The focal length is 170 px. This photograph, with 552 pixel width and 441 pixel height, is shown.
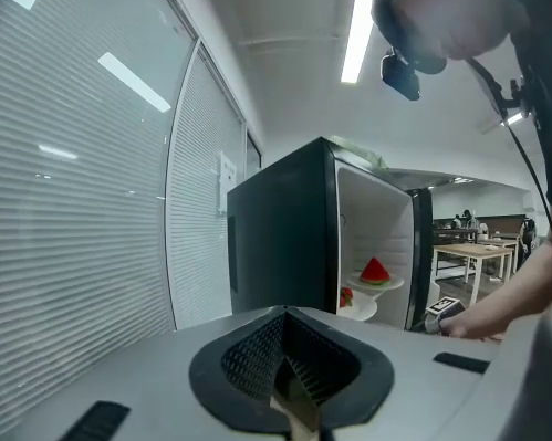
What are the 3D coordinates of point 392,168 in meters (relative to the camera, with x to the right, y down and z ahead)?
(2.028, -0.931, 2.515)

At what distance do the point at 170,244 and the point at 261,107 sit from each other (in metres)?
2.67

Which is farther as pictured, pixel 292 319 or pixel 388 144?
pixel 388 144

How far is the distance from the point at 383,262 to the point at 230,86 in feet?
5.78

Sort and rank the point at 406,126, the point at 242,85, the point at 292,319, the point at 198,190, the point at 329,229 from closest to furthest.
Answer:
the point at 292,319, the point at 329,229, the point at 198,190, the point at 242,85, the point at 406,126

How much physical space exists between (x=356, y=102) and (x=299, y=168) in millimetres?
3432

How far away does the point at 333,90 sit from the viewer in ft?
8.02

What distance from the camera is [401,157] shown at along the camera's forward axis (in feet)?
8.12

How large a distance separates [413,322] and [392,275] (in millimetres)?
167

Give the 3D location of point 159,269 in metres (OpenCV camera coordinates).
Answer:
(-0.509, 0.209, 0.636)

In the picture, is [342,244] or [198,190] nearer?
[342,244]

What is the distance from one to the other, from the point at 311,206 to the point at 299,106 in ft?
10.71

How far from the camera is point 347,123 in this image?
2.59 meters

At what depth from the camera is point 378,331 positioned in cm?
6.6

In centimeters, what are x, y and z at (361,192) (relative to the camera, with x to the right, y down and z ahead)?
(16.9, -5.6, 30.9)

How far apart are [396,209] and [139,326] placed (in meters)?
0.99

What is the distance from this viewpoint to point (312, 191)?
0.18 m

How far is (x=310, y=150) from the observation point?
7.32 inches

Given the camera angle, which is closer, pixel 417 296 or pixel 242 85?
pixel 417 296

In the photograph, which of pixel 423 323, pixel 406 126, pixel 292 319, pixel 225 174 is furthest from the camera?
pixel 406 126

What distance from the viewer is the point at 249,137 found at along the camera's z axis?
2089 millimetres

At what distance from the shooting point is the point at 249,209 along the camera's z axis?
32.6 cm

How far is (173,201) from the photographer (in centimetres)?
73.9
